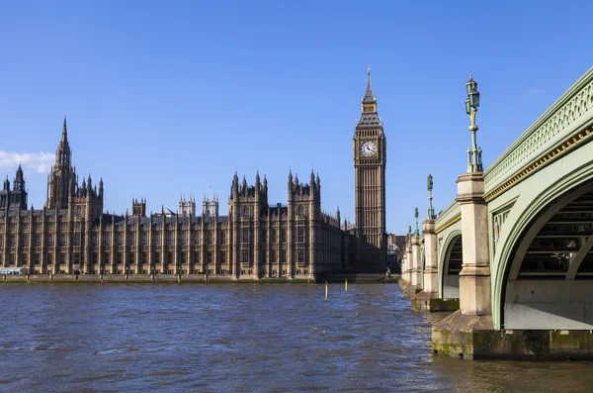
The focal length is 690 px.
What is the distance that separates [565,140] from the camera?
43.6 ft

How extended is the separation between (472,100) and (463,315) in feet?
22.8

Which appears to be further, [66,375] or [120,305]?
[120,305]

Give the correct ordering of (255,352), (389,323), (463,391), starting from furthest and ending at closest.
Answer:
(389,323)
(255,352)
(463,391)

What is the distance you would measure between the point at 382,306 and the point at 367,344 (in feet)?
89.0

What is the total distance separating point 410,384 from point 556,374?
421cm

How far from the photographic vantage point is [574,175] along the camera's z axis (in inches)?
526

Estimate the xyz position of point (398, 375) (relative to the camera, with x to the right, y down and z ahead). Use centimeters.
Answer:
(322, 564, 2167)

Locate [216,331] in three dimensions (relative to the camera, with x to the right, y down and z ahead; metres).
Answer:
(-4.27, 7.21, 36.88)

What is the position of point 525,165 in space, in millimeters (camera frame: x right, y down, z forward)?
(5542, -742, 16656)

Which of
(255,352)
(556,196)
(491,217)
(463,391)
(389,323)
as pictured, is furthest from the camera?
(389,323)

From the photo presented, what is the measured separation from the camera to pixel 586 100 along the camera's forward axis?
12.3 m

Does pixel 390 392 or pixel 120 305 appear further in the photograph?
pixel 120 305

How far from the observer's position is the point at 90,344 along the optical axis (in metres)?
31.0

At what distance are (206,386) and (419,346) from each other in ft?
35.5

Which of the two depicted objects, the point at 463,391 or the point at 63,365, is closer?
the point at 463,391

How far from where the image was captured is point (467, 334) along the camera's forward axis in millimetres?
21625

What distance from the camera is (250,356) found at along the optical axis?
86.9 ft

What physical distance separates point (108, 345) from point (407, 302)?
36370mm

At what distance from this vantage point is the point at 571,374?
65.0 feet

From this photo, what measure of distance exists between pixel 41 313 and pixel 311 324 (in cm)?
2221

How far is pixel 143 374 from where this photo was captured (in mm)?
22688

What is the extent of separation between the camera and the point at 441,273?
41.9m
